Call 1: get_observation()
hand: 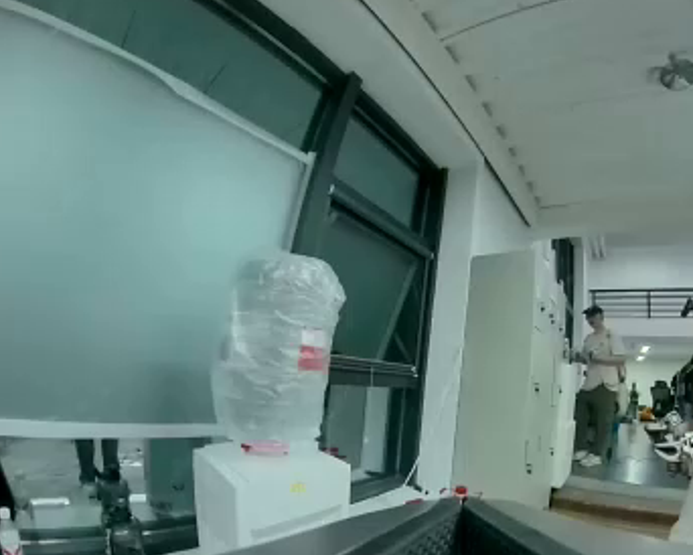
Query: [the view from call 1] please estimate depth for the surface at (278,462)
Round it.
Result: About 25 inches
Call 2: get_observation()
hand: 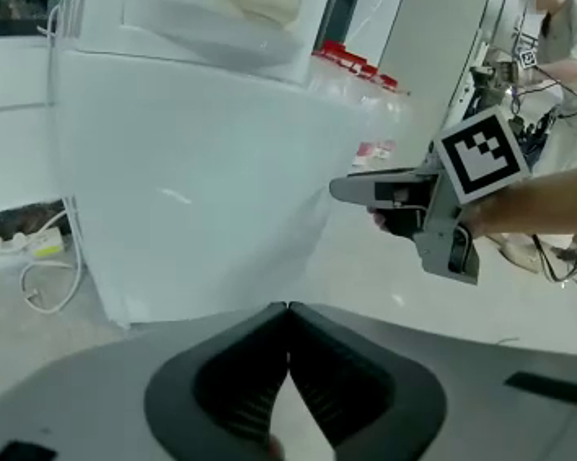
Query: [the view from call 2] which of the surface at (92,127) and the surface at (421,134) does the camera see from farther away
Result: The surface at (421,134)
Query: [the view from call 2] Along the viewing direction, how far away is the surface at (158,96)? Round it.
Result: About 7 inches
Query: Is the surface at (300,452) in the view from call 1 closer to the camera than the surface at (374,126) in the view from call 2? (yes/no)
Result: Yes
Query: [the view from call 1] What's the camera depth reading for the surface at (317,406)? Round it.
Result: About 29 inches
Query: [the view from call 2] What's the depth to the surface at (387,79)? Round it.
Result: About 28 inches
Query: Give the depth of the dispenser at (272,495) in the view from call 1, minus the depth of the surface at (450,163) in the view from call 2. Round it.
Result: 15 inches
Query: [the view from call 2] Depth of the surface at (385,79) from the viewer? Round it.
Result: About 28 inches
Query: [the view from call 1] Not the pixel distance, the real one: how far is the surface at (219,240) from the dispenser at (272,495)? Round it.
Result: About 38 inches
